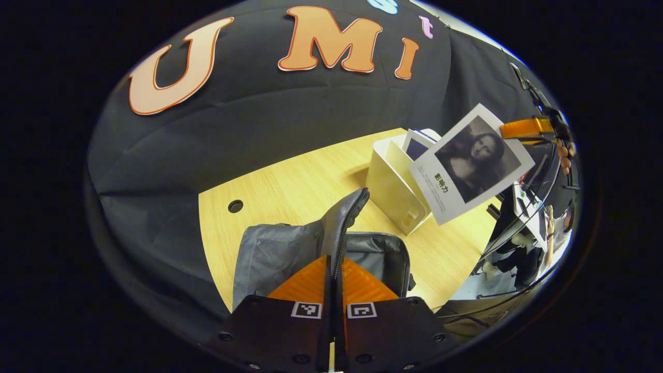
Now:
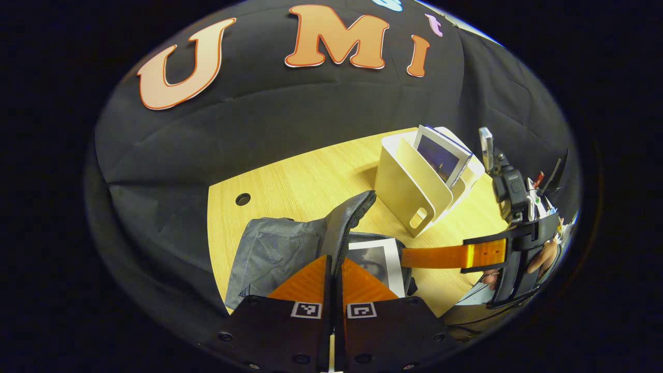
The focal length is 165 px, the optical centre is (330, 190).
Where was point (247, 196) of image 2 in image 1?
[240, 202]
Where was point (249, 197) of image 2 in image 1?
[241, 203]
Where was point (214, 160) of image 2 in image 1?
[204, 167]
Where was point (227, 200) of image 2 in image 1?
[219, 207]
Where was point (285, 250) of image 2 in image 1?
[285, 255]
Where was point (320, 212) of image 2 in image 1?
[315, 215]
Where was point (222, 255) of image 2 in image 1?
[221, 264]
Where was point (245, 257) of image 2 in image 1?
[246, 265]
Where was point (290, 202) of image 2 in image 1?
[284, 207]
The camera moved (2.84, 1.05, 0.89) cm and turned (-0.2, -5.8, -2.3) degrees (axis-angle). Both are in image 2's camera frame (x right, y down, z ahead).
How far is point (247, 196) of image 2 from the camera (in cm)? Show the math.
In image 1: (240, 202)
Lens distortion: too large to triangulate
Estimated depth ≈ 48.5 cm
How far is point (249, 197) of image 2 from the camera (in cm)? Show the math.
In image 1: (241, 203)
Lens distortion: too large to triangulate
Estimated depth ≈ 48.2 cm
